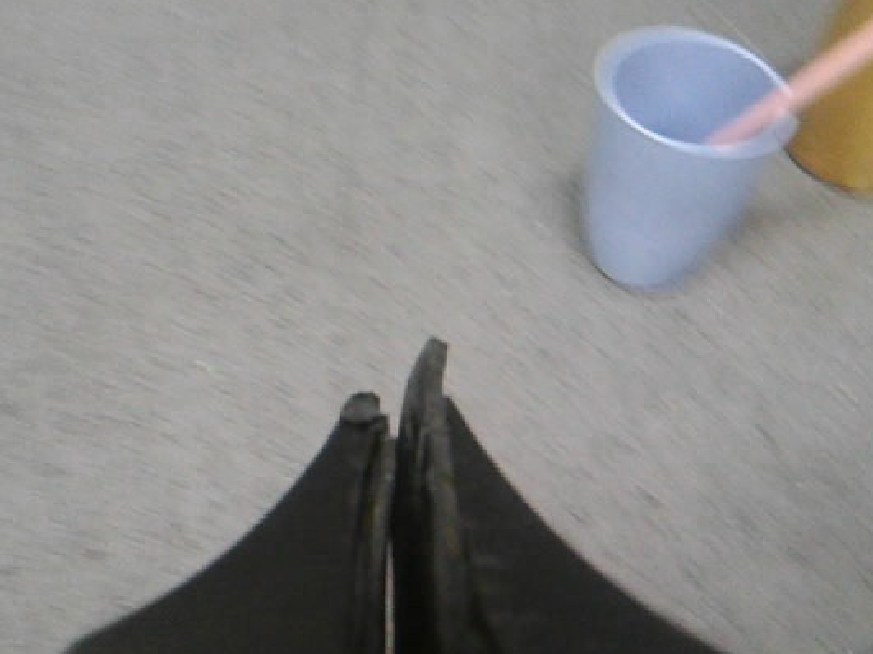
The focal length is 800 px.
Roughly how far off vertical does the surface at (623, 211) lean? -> Approx. 7 deg
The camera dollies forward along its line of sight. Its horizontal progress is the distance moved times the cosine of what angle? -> Approx. 55 deg
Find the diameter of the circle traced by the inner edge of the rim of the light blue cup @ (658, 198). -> Approx. 7.0cm
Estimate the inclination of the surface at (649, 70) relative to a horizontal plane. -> Approx. 79 deg
